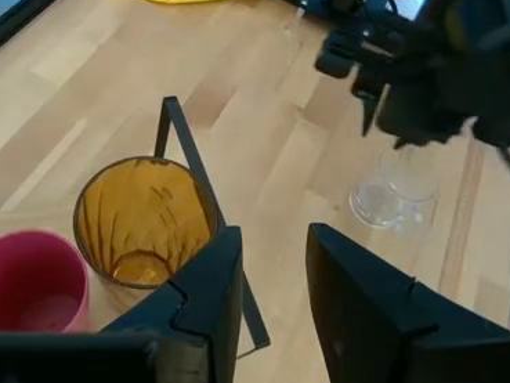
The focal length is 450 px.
To shift a digital zoom from framing the amber tumbler to framing the red cup, which horizontal direction must the view pan in the image, left or right?
1) right
2) left
2
If this photo is mirrored horizontally, which side of the amber tumbler will the red cup be on, left or right?
1) left
2) right
2
